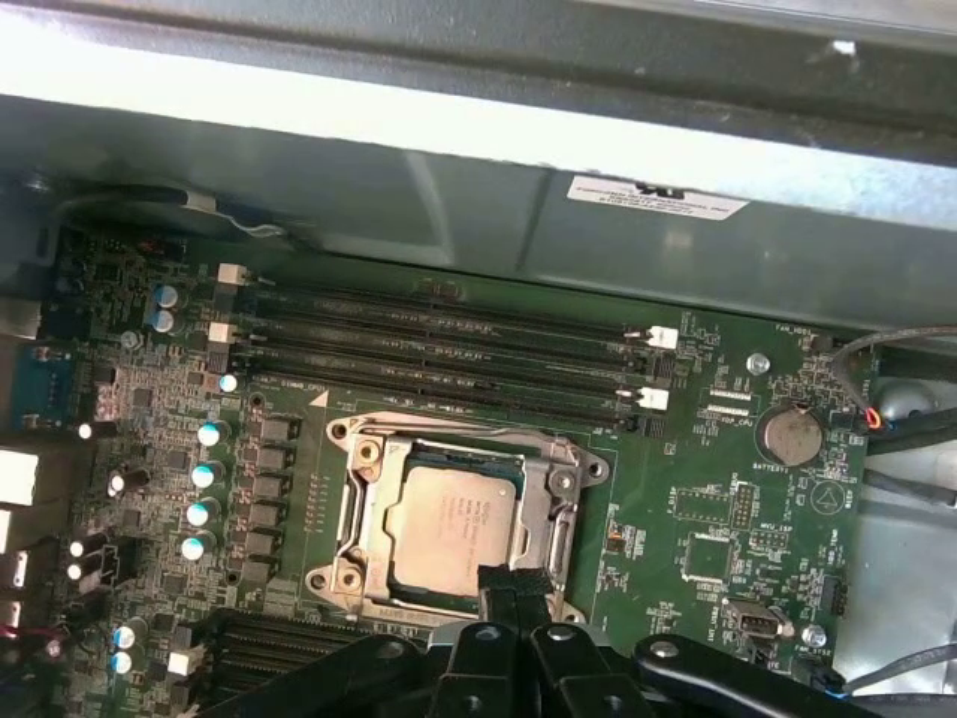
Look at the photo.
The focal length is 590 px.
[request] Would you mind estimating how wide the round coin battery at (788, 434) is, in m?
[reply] 0.023 m
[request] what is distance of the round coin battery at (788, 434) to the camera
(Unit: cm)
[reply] 21.0 cm
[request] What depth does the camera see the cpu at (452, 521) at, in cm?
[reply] 21.1 cm
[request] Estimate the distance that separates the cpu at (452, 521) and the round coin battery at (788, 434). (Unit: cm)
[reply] 12.4 cm
